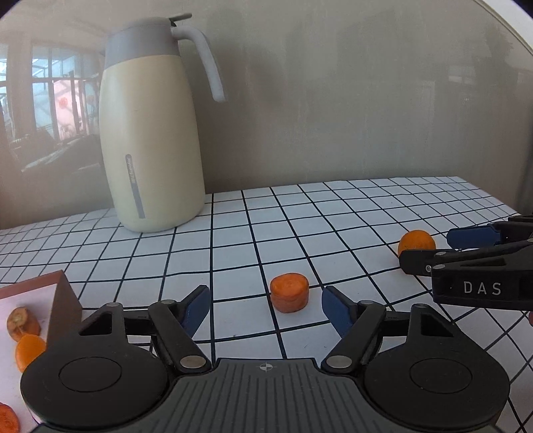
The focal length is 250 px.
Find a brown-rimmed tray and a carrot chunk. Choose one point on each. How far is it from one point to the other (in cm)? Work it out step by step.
Brown-rimmed tray: at (63, 283), depth ≈ 15.1 cm
Carrot chunk: at (289, 293), depth ≈ 17.3 cm
Gap across the image ≈ 18.3 cm
Depth gap = 17.3 - 15.1 = 2.2 cm
Straight-line distance = √(gap across the image² + depth gap²) = √(18.3² + 2.2²) = 18.4 cm
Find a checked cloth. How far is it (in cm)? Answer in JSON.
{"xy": [233, 240], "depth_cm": 27.5}
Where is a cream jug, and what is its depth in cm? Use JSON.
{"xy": [152, 133], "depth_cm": 24.0}
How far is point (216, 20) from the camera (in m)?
0.28
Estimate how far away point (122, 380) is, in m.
0.05
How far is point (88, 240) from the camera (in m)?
0.28
